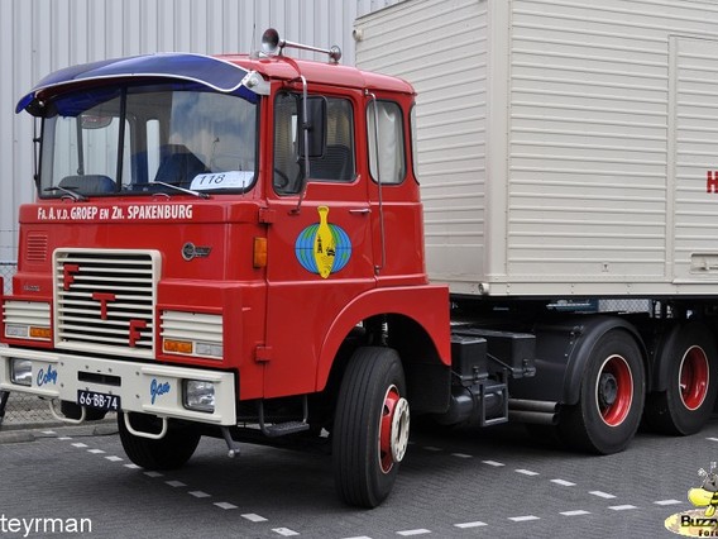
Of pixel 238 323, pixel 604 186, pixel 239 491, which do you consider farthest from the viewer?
pixel 604 186

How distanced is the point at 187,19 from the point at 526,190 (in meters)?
9.13

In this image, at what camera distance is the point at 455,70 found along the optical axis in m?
9.55

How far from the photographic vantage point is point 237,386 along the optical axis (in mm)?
6763

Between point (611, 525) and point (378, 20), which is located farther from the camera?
point (378, 20)

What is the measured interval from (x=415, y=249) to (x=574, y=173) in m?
1.99

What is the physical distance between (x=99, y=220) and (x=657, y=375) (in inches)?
210

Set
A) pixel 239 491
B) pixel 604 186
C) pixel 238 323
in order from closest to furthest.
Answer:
pixel 238 323, pixel 239 491, pixel 604 186

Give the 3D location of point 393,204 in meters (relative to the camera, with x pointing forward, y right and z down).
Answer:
(7.94, 0.24, -0.45)

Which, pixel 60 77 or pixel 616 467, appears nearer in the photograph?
pixel 60 77

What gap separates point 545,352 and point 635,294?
1.00 meters

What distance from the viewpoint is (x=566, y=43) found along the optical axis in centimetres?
936

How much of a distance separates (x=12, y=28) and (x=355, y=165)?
31.6 ft

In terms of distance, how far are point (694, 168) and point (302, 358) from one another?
15.5 ft

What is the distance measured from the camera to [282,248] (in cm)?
706

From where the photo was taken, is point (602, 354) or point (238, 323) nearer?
point (238, 323)

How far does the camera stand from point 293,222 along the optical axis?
7.15 meters

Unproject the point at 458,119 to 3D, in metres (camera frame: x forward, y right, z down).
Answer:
(9.48, 0.82, -1.23)

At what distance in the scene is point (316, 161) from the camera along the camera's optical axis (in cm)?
741

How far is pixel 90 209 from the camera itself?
293 inches

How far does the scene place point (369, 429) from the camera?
7.40m

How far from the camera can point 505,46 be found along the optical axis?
9.09 metres

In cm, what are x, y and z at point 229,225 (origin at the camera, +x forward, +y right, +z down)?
(679, -76, -26)
